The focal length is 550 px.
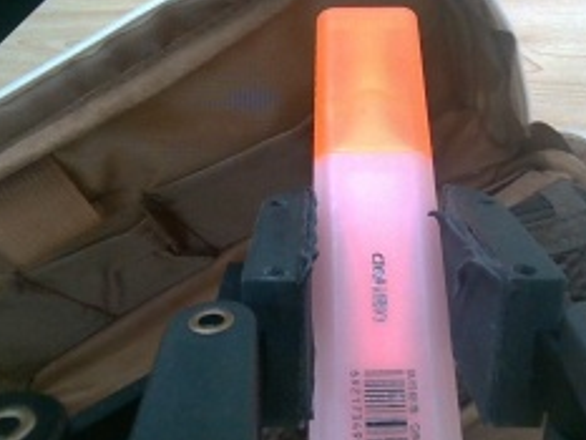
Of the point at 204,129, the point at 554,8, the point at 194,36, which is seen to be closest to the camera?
the point at 194,36

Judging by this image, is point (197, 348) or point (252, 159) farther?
point (252, 159)

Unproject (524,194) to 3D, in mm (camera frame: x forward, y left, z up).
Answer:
(151, -66, 7)

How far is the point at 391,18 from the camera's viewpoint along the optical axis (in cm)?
10.2

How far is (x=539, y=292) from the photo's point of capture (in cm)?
6.8

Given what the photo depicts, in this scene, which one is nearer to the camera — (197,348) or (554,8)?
(197,348)

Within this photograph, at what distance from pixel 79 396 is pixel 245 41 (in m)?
0.149

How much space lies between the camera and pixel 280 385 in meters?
0.074

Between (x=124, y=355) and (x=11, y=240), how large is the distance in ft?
0.273

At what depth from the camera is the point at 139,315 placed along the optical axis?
0.213m

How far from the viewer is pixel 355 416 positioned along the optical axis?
72 mm

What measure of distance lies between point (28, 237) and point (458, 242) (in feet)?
0.382

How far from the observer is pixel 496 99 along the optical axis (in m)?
0.181

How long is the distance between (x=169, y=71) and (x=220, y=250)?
8.3 cm

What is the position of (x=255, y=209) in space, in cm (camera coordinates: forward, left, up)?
(19.0, 1.3, 0.4)

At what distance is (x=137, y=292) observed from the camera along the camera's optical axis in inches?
7.94

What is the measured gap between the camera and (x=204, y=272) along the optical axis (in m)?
0.208

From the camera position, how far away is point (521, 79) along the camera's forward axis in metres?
0.162

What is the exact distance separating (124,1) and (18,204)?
0.367 meters

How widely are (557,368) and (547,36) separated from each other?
8.55 inches

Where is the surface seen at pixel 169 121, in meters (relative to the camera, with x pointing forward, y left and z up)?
(0.147, 0.033, 0.026)

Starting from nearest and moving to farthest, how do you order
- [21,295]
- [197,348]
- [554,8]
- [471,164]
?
[197,348] → [21,295] → [471,164] → [554,8]

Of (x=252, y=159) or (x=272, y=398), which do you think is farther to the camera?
(x=252, y=159)
